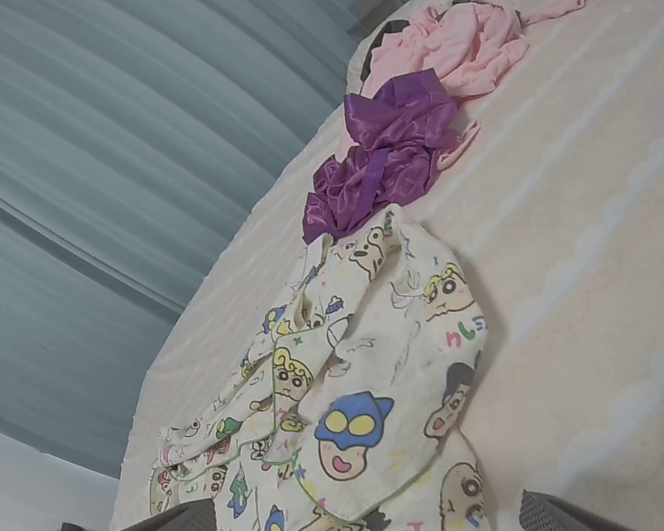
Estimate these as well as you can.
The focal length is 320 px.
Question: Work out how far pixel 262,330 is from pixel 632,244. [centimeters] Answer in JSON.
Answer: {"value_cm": 36.5}

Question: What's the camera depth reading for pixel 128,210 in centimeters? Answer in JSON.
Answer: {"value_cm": 138.4}

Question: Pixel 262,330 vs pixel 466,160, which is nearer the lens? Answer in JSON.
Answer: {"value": "pixel 466,160"}

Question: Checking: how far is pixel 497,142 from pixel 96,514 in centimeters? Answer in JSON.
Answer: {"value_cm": 276.4}

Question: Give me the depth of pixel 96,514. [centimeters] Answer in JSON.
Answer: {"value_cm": 150.0}

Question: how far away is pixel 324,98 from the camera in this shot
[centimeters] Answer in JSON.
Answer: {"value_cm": 145.5}

